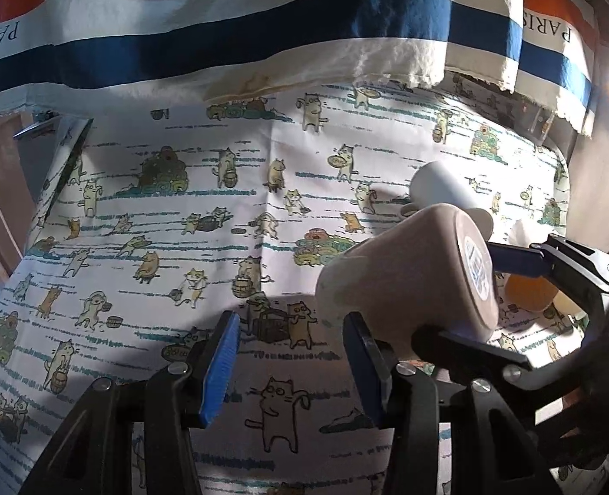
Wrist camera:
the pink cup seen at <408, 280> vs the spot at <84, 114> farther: spot at <84, 114>
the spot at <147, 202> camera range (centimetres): 31
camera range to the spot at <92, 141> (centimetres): 25
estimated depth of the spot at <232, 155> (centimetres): 32
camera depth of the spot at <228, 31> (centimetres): 20
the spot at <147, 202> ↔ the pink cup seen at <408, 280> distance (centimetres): 33
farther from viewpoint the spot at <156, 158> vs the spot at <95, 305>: spot at <156, 158>
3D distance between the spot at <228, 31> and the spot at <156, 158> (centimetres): 19
